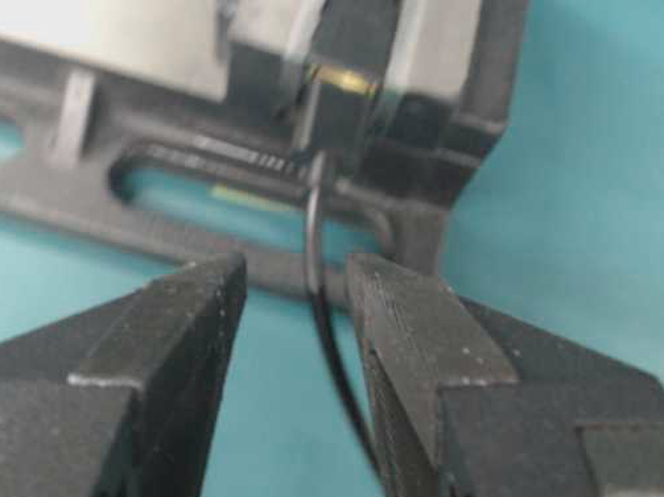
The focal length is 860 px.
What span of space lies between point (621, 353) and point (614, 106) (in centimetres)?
8.5

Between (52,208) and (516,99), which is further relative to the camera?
(516,99)

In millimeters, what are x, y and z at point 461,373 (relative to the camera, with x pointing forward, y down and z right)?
(94, 14, 14)

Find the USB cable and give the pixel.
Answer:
[314,220]

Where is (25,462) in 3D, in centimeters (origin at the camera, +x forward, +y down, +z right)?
(7.6, 1.9, -2.7)

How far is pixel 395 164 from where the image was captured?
217 mm

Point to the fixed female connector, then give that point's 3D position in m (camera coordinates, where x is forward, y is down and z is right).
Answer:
[354,30], at (0.193, -0.049, 0.005)

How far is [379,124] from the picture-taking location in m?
0.202

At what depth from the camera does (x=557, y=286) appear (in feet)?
0.785

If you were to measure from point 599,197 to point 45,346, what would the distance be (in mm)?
197

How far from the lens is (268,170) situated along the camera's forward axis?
0.226 meters

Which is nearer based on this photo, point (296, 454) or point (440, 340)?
point (440, 340)

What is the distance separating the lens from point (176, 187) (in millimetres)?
230

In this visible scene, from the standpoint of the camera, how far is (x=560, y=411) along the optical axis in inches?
3.37

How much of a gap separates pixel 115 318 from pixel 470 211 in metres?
0.154

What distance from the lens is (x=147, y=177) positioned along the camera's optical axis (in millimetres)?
229

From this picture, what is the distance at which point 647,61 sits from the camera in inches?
11.29

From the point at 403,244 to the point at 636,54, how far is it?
0.119m
